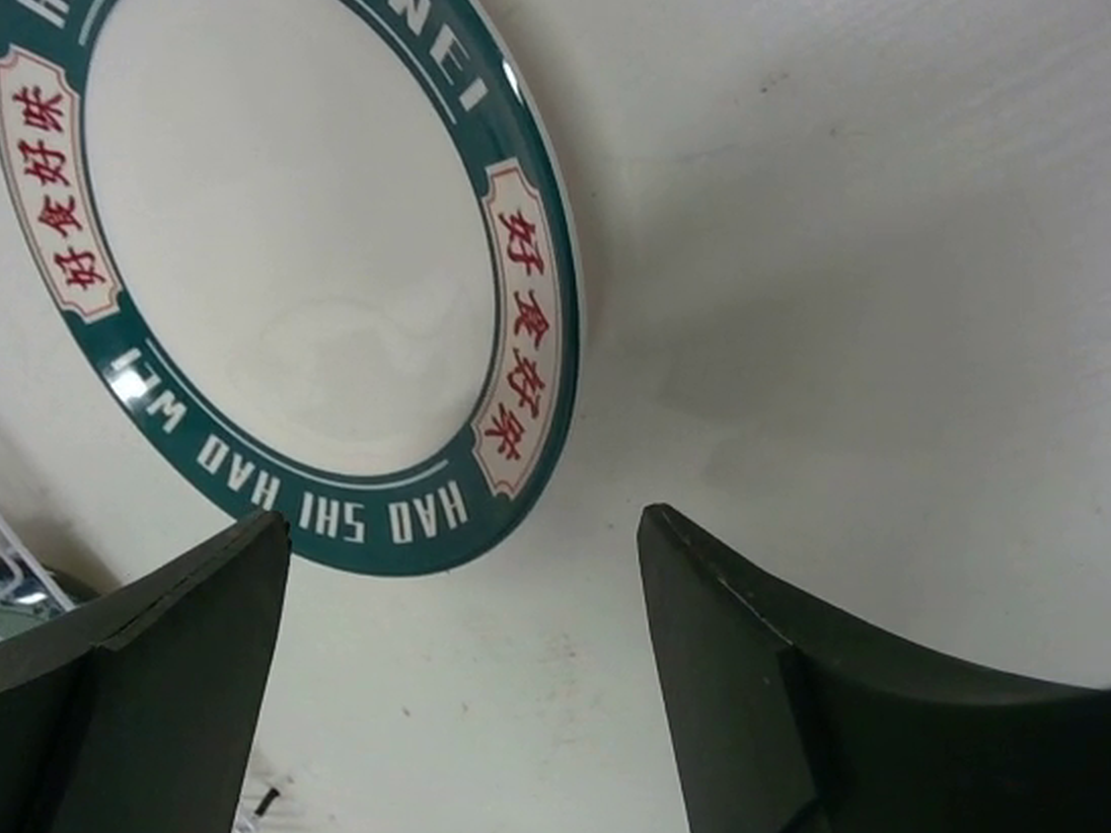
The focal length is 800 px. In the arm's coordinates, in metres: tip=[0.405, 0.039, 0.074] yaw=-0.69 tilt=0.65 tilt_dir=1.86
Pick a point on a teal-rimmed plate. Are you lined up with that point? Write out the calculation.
Teal-rimmed plate: pixel (305, 232)
Spot straight below the gripper: (542, 448)
Offset right in the picture ~ -0.065 m
Offset up in the picture ~ 0.037 m
Picture right, in the arm's axes = (cos(yaw), sin(yaw)) = (cos(-0.69), sin(-0.69)) = (0.771, -0.637)
Picture up, in the arm's axes = (-sin(yaw), cos(yaw)) = (0.637, 0.771)
Move = offset right * picture right + offset up * picture up = -0.065 * (0.771, -0.637) + 0.037 * (0.637, 0.771) = (-0.027, 0.070) m
Target = tip + move = (0.405, 0.039) + (-0.027, 0.070) = (0.378, 0.109) m
Length of the move = sqrt((-0.027)**2 + 0.070**2) = 0.075 m
Lined up (within 0.02 m)? 0.075 >= 0.02, so no
